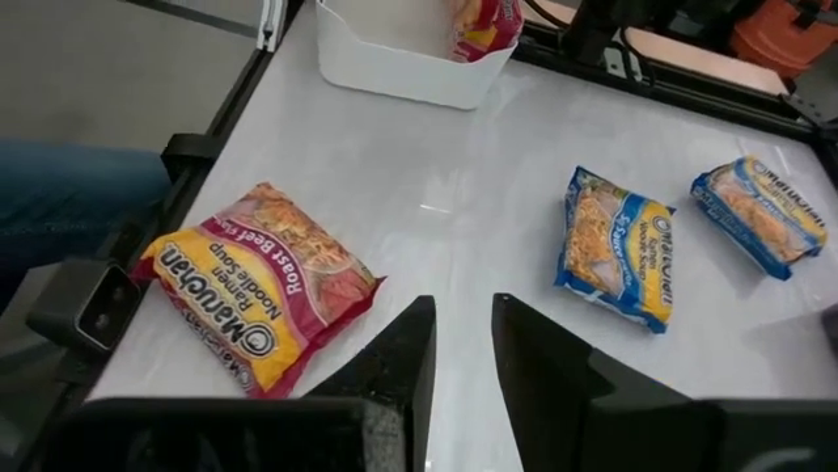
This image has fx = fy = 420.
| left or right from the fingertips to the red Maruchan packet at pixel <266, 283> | Left. |
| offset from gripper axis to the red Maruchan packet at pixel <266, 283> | 11.0 centimeters left; 6.6 centimeters down. |
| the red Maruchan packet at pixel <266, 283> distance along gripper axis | 14.5 centimeters. |
